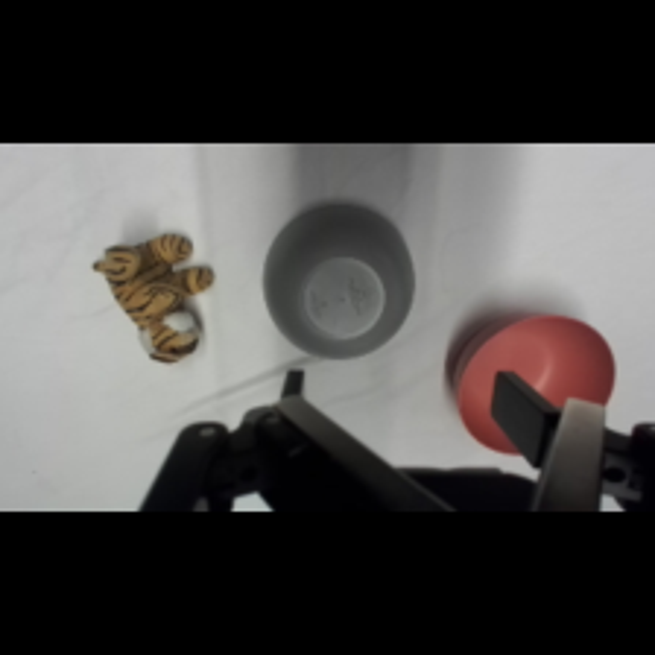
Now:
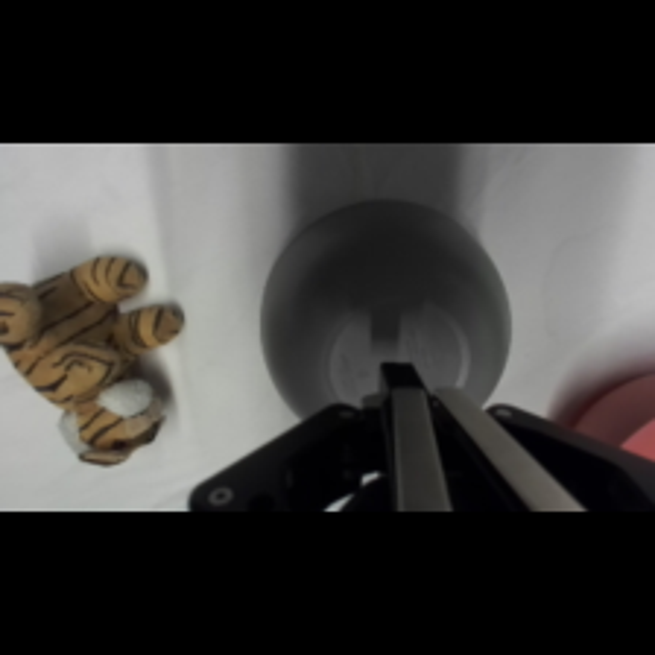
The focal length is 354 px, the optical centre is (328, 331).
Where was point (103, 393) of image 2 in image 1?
[166, 317]
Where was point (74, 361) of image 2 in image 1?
[158, 290]
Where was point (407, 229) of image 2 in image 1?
[350, 222]
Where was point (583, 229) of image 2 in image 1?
[460, 226]
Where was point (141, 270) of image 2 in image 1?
[189, 244]
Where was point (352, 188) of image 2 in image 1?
[320, 197]
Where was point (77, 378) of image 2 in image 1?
[158, 302]
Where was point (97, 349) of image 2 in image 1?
[171, 285]
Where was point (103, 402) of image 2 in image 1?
[166, 322]
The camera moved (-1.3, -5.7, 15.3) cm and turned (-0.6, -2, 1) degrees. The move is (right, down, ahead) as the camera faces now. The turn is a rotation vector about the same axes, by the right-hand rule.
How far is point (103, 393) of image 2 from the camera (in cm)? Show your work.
Same point in image 1: (166, 317)
Lens distortion: small
With the camera's turn undone = (166, 317) rotated by (0.6, 2, -1) degrees = (180, 316)
Disparity in x = 180 - 103 = 77 px
Pixels from centre = 180 - 328 = -148 px
Depth = (focal length * move right - pixels from centre * move ahead) / disparity = (354 * (-1.3) - (-148) * 15.3) / 77 = (-460.2 - (-2264.4)) / 77 = 1804.2 / 77 = 23.4 cm
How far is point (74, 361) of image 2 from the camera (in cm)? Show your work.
Same point in image 1: (158, 290)
Lens distortion: small
With the camera's turn undone = (158, 290) rotated by (0.6, 2, -1) degrees = (172, 290)
Disparity in x = 172 - 74 = 98 px
Pixels from centre = 172 - 328 = -156 px
Depth = (focal length * move right - pixels from centre * move ahead) / disparity = (354 * (-1.3) - (-156) * 15.3) / 98 = (-460.2 - (-2386.8)) / 98 = 1926.6 / 98 = 19.7 cm
